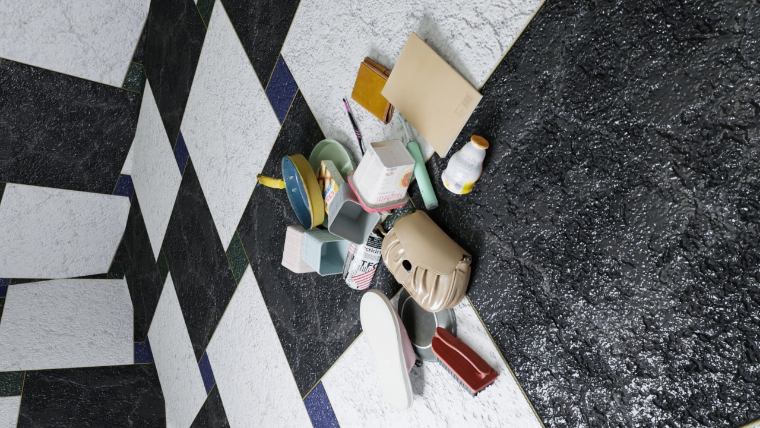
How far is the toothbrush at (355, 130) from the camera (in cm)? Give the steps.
Edge pixels: (344, 98), (364, 153)
True size across the line of sight ~ 13.9 cm
Size in the image = sqrt((364 - 344)**2 + (153 - 98)**2) = 59 px
Focal length ~ 540 px
Distance from the camera = focal length * true size / size in the image = 540 * 13.9 / 59 = 127.2 cm
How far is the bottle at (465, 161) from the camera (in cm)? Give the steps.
Edge pixels: (481, 136), (451, 192)
True size across the line of sight ~ 11.5 cm
Size in the image = sqrt((481 - 451)**2 + (192 - 136)**2) = 64 px
Distance from the camera = focal length * true size / size in the image = 540 * 11.5 / 64 = 97.0 cm
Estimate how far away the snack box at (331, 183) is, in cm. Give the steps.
Edge pixels: (324, 160), (327, 214)
True size across the line of sight ~ 13.3 cm
Size in the image = sqrt((327 - 324)**2 + (214 - 160)**2) = 54 px
Distance from the camera = focal length * true size / size in the image = 540 * 13.3 / 54 = 133.0 cm
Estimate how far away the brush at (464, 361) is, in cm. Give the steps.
Edge pixels: (435, 329), (492, 383)
True size across the line of sight ~ 15.0 cm
Size in the image = sqrt((492 - 435)**2 + (383 - 329)**2) = 79 px
Distance from the camera = focal length * true size / size in the image = 540 * 15.0 / 79 = 102.5 cm
